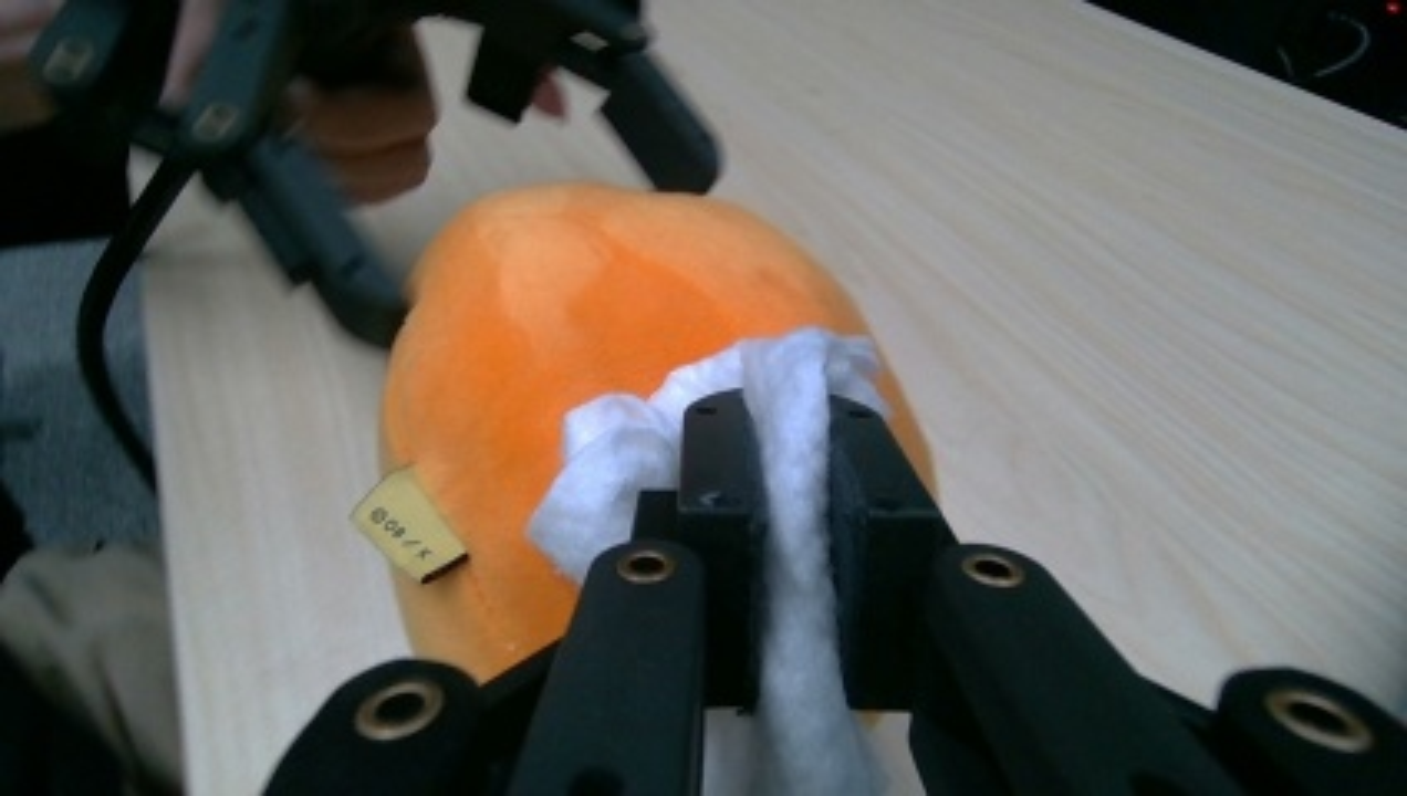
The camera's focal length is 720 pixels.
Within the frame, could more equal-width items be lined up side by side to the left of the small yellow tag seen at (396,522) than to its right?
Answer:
No
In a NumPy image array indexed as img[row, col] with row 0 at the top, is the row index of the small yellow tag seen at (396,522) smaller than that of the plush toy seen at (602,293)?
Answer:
No
